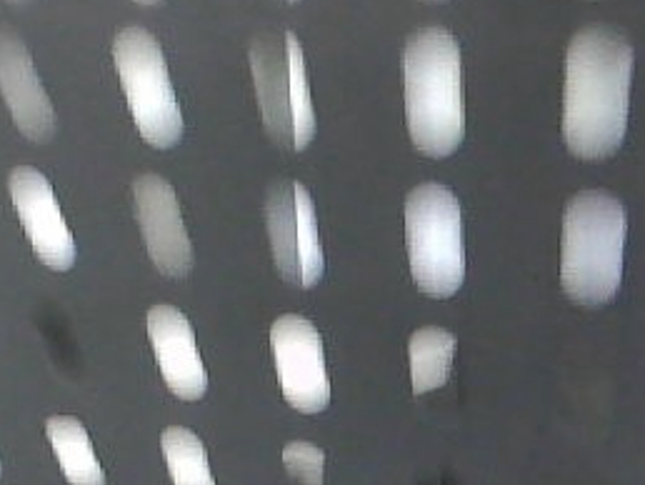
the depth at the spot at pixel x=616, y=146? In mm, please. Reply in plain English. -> From the lens, the spot at pixel x=616, y=146 is about 124 mm away.
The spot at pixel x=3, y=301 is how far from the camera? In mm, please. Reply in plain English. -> The depth of the spot at pixel x=3, y=301 is 156 mm.
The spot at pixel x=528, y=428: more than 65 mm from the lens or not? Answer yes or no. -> yes
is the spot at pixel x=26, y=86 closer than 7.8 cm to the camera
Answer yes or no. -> no
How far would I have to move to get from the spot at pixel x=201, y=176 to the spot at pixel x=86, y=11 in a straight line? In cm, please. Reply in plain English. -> distance from the spot at pixel x=201, y=176 to the spot at pixel x=86, y=11 is roughly 2.2 cm
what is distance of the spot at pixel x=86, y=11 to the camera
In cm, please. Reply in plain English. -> The range from the camera to the spot at pixel x=86, y=11 is 13.8 cm.
